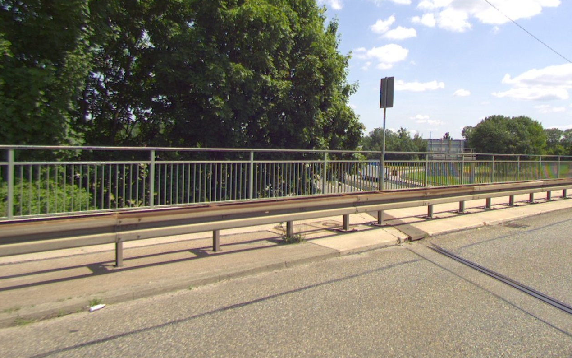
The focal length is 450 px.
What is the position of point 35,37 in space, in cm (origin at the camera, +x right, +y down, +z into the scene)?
(-579, -314, 1037)

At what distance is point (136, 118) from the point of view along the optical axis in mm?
18325

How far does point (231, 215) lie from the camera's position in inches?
240

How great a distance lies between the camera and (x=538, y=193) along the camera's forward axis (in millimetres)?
14652

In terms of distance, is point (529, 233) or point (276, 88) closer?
point (529, 233)

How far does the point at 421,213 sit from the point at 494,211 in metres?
2.05

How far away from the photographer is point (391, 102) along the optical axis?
1345 cm

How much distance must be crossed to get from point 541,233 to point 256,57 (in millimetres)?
7901

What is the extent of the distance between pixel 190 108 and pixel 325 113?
14.5 ft

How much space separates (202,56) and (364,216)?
6.13 m

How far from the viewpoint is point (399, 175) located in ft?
46.8

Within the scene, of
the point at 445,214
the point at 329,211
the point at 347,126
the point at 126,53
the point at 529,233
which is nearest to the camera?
the point at 329,211

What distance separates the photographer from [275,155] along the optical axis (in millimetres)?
13580

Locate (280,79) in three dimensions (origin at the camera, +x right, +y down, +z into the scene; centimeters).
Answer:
(-14, -276, 1274)

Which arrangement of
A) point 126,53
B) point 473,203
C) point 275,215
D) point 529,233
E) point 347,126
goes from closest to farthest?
1. point 275,215
2. point 529,233
3. point 473,203
4. point 347,126
5. point 126,53

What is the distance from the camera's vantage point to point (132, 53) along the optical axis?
17.1 metres

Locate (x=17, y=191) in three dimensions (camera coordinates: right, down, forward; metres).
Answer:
(-5.53, 0.23, 9.46)

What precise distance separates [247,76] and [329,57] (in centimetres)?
260

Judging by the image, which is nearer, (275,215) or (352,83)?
(275,215)

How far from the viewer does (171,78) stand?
1246cm

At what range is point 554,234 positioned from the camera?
26.6 feet

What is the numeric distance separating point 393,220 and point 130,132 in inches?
556
